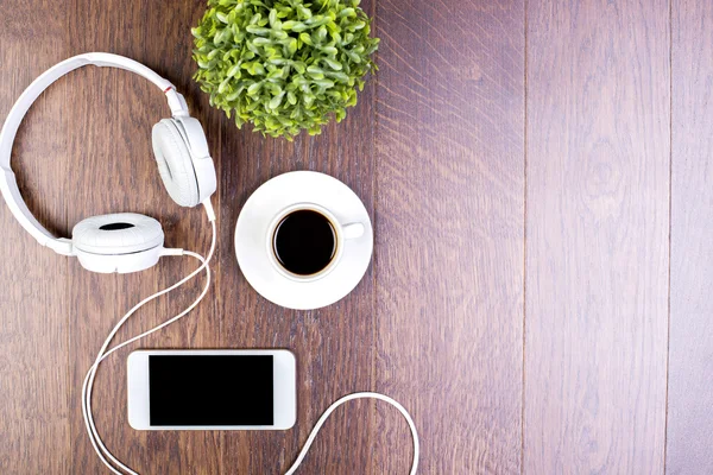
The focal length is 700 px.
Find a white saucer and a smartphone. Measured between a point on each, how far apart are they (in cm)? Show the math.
White saucer: pixel (259, 230), depth ≈ 58.0 cm
Smartphone: pixel (212, 390), depth ≈ 59.0 cm
Difference across the image ≈ 14.1 cm
Depth difference = 59.0 − 58.0 = 1.0 cm
Distance = √(difference across the image² + depth difference²) = √(14.1² + 1.0²) = 14.1 cm
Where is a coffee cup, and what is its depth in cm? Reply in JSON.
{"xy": [308, 241], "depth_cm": 56.5}
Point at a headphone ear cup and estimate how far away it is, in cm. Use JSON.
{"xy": [118, 242], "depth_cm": 52.6}
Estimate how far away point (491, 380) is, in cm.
60.8
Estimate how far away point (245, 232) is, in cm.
58.0
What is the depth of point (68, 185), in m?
0.594
